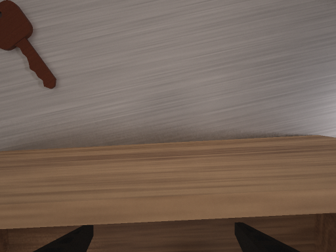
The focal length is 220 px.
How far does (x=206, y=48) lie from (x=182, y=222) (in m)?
0.098

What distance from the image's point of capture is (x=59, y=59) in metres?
0.122

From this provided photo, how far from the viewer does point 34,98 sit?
0.124m

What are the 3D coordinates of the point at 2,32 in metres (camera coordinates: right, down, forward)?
(-0.088, -0.050, 0.119)

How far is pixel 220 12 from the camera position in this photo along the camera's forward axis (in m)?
0.120

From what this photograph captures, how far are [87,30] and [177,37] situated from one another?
0.050 metres

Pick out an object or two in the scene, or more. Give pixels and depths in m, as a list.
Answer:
- key [18,37]: 0.119 m

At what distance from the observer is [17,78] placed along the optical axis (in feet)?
0.403

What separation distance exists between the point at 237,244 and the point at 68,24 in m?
0.155

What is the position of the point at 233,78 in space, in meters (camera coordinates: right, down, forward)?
(0.036, -0.026, 0.123)

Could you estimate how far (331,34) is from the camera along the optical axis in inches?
4.76

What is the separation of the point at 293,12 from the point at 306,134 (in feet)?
0.221

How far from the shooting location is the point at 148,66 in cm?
12.2

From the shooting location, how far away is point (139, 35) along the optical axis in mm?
121

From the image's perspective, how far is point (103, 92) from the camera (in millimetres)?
123
